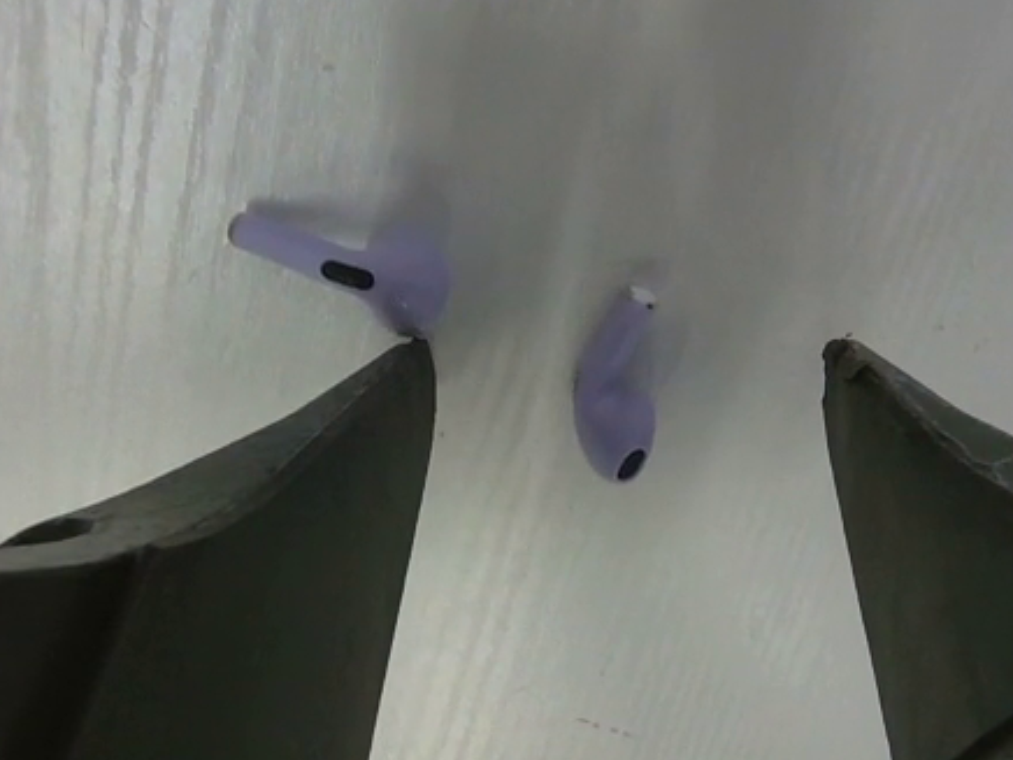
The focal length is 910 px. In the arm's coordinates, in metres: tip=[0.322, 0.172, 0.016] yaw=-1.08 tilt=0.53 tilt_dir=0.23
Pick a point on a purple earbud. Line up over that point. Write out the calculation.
Purple earbud: at (609, 398)
Where the gripper would land: (624, 348)
Offset right in the picture ≈ -0.003 m
Offset up in the picture ≈ -0.008 m
Picture right, in the arm's axes = (cos(yaw), sin(yaw)) = (cos(-1.08), sin(-1.08)) = (0.471, -0.882)
Picture up, in the arm's axes = (-sin(yaw), cos(yaw)) = (0.882, 0.471)
Move = offset right × picture right + offset up × picture up = -0.003 × (0.471, -0.882) + (-0.008) × (0.882, 0.471) = (-0.008, -0.001) m
New position = tip + move = (0.322, 0.172) + (-0.008, -0.001) = (0.314, 0.171) m
Length of the move = √((-0.008)² + (-0.001)²) = 0.008 m
Already lined up (within 0.02 m)? 0.008 < 0.02, so yes
